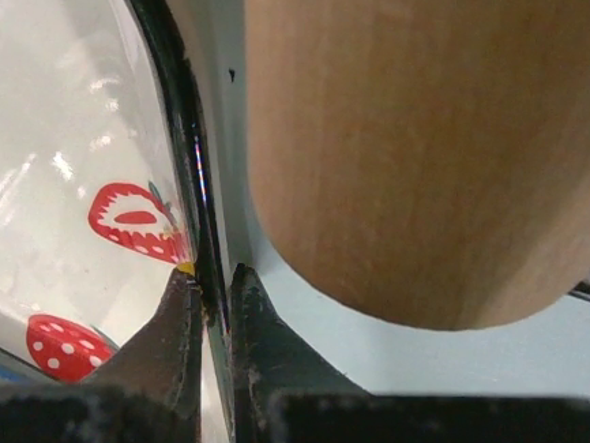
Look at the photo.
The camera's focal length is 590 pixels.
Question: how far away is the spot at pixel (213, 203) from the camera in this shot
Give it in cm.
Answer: 11.7 centimetres.

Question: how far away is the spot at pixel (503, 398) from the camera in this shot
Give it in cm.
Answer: 3.7 centimetres.

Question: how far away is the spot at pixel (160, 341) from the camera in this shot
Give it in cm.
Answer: 9.3 centimetres.

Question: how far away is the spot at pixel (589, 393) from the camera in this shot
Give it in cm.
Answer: 13.0 centimetres.

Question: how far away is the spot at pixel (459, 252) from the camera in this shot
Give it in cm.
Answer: 5.0 centimetres.

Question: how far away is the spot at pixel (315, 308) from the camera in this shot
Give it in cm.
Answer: 15.1 centimetres.

